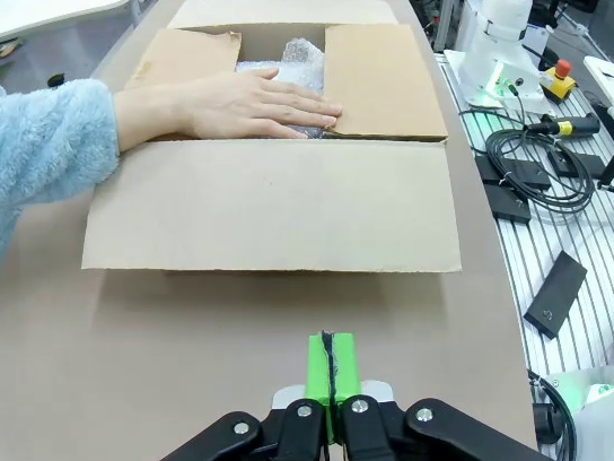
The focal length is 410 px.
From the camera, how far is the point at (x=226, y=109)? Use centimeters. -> About 37.1 centimeters.
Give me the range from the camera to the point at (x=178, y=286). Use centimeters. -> About 39.3 centimeters.
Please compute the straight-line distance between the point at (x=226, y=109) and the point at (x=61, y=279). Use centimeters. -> About 25.7 centimeters.
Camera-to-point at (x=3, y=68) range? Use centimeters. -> About 257.2 centimeters.
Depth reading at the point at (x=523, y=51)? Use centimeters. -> About 78.9 centimeters.
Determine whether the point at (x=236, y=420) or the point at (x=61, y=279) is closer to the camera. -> The point at (x=236, y=420).
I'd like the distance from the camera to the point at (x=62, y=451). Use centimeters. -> About 28.6 centimeters.
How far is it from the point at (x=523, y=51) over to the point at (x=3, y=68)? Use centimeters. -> About 366.1 centimeters.
